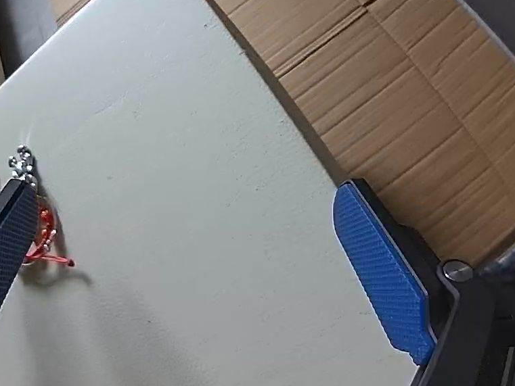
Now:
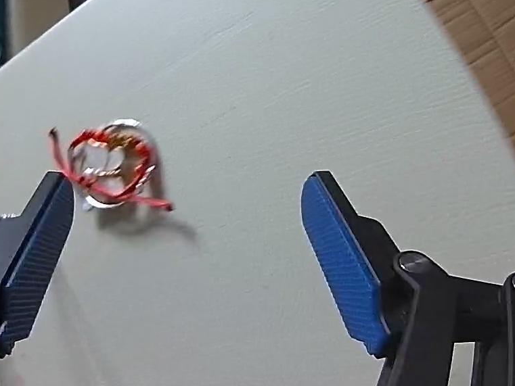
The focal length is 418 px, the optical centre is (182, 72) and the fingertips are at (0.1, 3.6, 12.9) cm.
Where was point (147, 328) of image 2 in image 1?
[68, 361]
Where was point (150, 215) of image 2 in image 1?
[59, 270]
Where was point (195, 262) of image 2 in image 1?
[96, 305]
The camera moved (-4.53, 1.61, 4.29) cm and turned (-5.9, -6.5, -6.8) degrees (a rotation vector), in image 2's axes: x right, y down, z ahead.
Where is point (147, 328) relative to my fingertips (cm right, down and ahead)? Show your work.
Same point in image 1: (68, 361)
Lens distortion: too large to triangulate
Depth ≈ 18.2 cm
Right of the camera ≈ -1.8 cm
Down from the camera ≈ 12.9 cm
From the fingertips = (right, down, depth) - fingertips = (-1.8, 12.9, 18.2) - (0.1, 3.6, 12.9) = (-1.9, 9.3, 5.3) cm
Between the fingers? no
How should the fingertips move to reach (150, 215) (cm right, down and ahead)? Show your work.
Same point in image 1: (59, 270)
Lens distortion: too large to triangulate
Depth ≈ 20.4 cm
Right of the camera ≈ -1.6 cm
Down from the camera ≈ 7.3 cm
From the fingertips = (right, down, depth) - fingertips = (-1.6, 7.3, 20.4) - (0.1, 3.6, 12.9) = (-1.7, 3.7, 7.5) cm
Between the fingers? no
